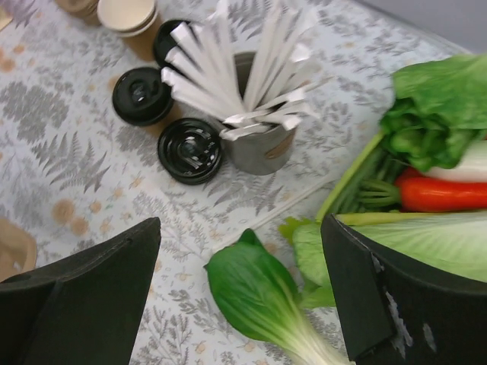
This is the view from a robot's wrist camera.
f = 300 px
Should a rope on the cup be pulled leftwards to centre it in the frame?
No
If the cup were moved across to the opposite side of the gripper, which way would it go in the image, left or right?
Right
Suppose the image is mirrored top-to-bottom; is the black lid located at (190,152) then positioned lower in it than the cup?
No
